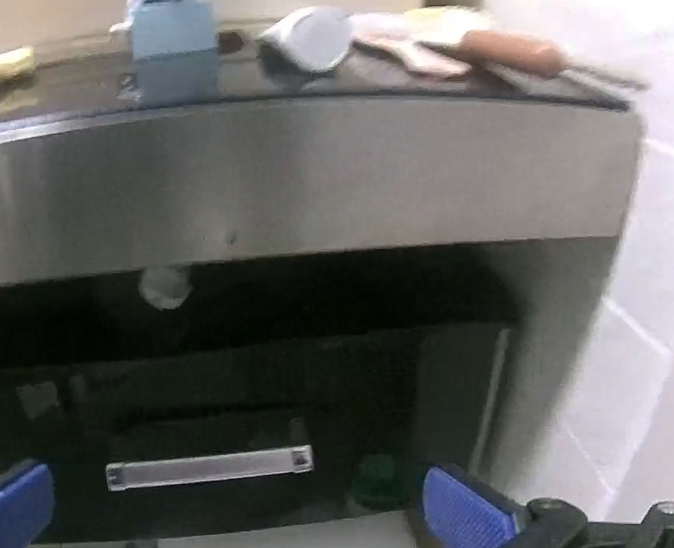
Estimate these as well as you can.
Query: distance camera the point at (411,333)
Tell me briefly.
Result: The point at (411,333) sits about 40.4 cm away.
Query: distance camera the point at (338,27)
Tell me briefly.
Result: The point at (338,27) sits about 33.5 cm away.
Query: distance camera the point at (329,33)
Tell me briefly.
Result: The point at (329,33) sits about 33.4 cm away.
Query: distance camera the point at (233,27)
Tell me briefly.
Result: The point at (233,27) sits about 44.2 cm away.
